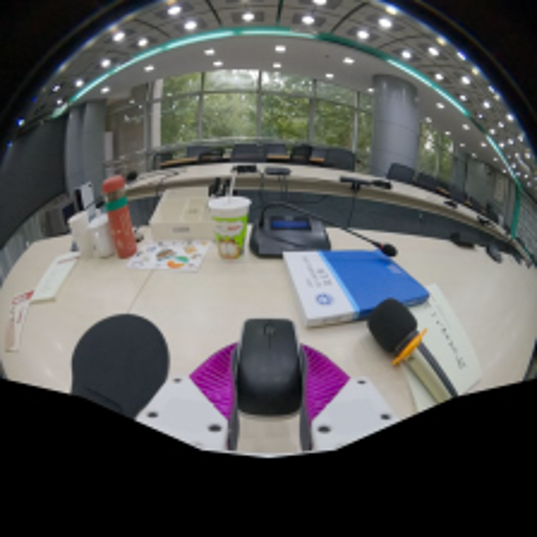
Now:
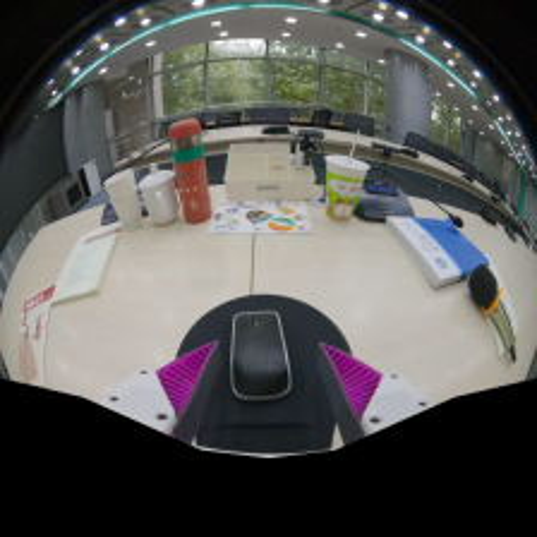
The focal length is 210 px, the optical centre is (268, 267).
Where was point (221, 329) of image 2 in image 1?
[101, 332]
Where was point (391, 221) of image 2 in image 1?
[285, 257]
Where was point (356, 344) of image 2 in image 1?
[176, 364]
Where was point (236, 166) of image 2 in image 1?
[162, 210]
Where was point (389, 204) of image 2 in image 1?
[296, 239]
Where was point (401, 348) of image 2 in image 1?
hidden
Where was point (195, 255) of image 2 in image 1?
[111, 282]
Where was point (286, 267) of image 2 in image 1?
[159, 297]
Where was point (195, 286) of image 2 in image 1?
[101, 304]
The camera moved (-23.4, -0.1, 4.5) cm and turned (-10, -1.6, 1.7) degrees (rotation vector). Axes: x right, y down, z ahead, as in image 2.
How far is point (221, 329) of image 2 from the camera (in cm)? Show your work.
Match in image 1: (101, 332)
Lens distortion: too large to triangulate
Depth ≈ 25.2 cm
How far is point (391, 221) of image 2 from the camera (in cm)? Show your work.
Match in image 1: (285, 257)
Lens distortion: too large to triangulate
Depth ≈ 41.4 cm
